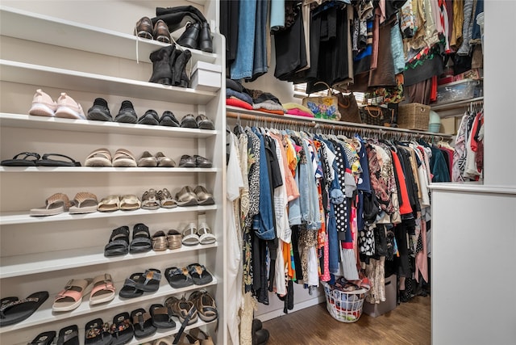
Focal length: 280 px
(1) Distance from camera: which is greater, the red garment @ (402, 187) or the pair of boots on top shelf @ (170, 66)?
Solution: the red garment
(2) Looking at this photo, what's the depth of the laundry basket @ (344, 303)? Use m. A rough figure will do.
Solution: 2.4 m
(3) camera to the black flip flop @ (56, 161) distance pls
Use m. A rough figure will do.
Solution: 1.4 m
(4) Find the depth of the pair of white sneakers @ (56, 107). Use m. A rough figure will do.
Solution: 1.5 m
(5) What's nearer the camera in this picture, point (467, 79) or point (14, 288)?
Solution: point (14, 288)
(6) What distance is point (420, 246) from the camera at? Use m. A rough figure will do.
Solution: 2.5 m
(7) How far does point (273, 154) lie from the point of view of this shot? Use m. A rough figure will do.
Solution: 1.8 m
